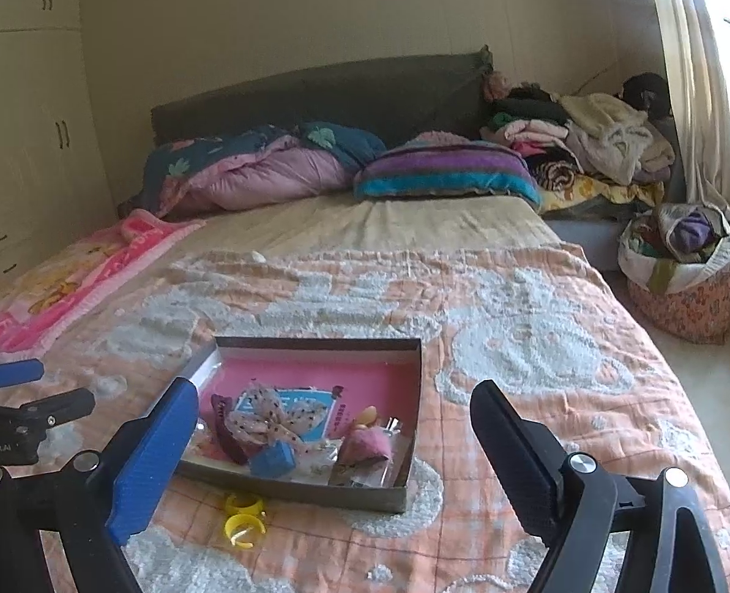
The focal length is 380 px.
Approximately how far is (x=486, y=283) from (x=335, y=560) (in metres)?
0.537

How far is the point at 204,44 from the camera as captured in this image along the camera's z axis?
1944 millimetres

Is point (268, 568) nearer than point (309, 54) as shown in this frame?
Yes

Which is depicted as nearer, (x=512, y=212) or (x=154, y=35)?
(x=512, y=212)

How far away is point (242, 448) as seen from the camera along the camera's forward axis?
34.4 centimetres

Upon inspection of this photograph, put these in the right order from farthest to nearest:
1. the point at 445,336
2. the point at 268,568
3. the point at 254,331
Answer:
the point at 254,331
the point at 445,336
the point at 268,568

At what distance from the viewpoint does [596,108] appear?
1377 millimetres

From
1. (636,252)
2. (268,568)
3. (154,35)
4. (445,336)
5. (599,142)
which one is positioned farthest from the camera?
(154,35)

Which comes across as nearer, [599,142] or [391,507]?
[391,507]

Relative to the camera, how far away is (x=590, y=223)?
1.385m

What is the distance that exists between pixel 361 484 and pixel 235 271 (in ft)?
2.044

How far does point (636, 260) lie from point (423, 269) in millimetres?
1010

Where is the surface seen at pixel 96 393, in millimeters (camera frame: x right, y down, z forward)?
(-408, 154, 454)

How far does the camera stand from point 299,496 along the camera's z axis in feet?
0.979

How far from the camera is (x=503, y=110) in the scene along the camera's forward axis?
1.576 meters

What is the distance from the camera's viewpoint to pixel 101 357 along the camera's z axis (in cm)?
54.3

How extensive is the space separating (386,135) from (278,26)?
1053mm

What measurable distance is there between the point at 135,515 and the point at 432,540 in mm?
270

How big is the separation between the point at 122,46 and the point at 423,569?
3271 mm

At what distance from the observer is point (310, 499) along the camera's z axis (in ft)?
0.983

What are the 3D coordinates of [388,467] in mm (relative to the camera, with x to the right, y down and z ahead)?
(24, 158, 322)

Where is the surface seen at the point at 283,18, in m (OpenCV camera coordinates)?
(-0.481, -1.755, 1.855)

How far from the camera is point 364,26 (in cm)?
184.0
